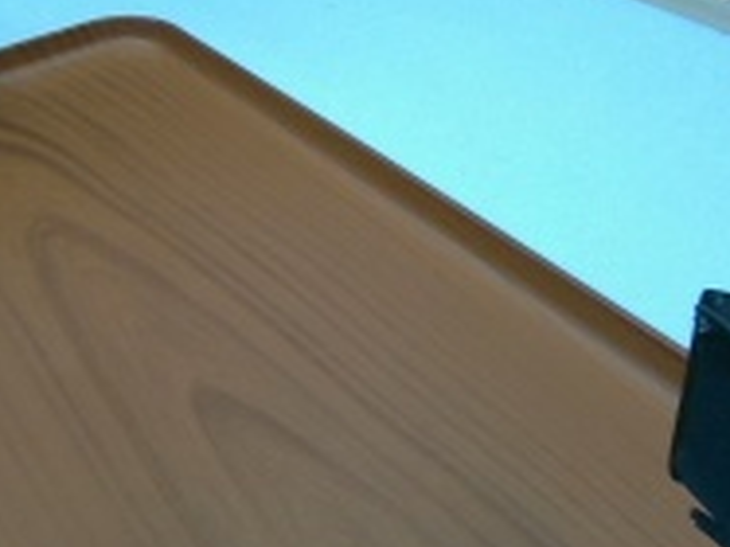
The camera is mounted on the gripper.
If I'm looking through this camera, how far away is the tray located at [185, 377]? Roughly is fine. 26 cm
Which one is deeper in the image, the surface at [259, 365] or the surface at [411, 123]? the surface at [411, 123]
Does the surface at [653, 462] or the surface at [474, 142] sit farther from the camera? the surface at [474, 142]
